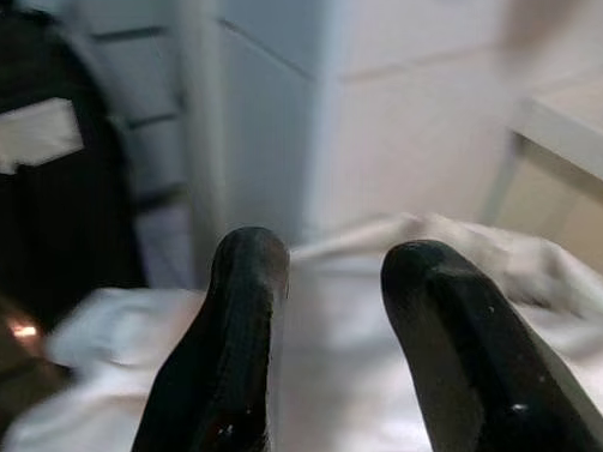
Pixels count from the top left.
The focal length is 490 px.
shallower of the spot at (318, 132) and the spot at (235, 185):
The spot at (318, 132).
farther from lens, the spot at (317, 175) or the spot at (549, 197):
The spot at (549, 197).
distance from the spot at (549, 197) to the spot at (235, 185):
250mm.
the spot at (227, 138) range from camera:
366mm.
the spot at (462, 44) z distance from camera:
297mm.
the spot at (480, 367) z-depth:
63mm.
